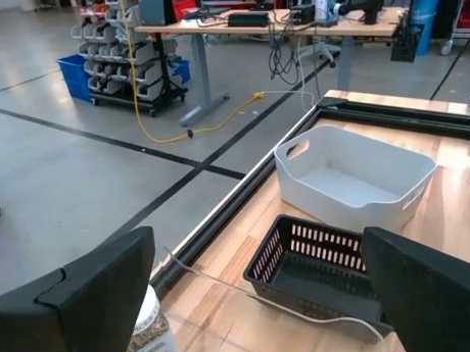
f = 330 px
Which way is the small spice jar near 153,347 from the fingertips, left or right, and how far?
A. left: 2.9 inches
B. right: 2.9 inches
A
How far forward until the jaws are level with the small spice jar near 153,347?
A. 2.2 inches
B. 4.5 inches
B
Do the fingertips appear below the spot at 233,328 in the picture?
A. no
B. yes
A
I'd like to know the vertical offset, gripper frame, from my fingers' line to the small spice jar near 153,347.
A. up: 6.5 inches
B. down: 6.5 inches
B
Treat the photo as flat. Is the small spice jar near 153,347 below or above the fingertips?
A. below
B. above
A
